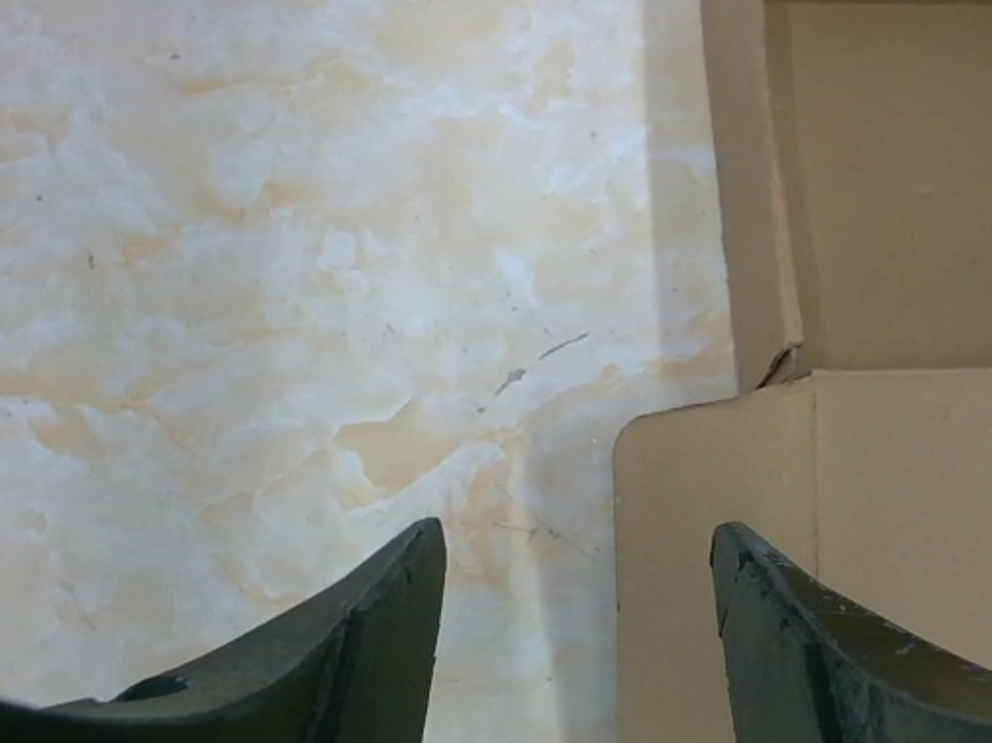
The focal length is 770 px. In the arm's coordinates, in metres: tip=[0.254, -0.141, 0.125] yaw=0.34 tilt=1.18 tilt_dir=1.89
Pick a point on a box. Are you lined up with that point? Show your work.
Box: at (957, 153)
Where the gripper would land if lowered vertically: (576, 604)
Offset right in the image: about 0.152 m
Offset up in the image: about 0.178 m
Image right, in the arm's axes = (cos(yaw), sin(yaw)) = (cos(0.34), sin(0.34)) = (0.943, 0.333)
Image up, in the arm's axes = (-sin(yaw), cos(yaw)) = (-0.333, 0.943)
Move = offset right * image right + offset up * image up = 0.152 * (0.943, 0.333) + 0.178 * (-0.333, 0.943) = (0.084, 0.218) m
Goal = tip + move = (0.254, -0.141) + (0.084, 0.218) = (0.338, 0.077) m
Length of the move = sqrt(0.084^2 + 0.218^2) = 0.234 m
Lined up (within 0.02 m)? 0.234 >= 0.02, so no
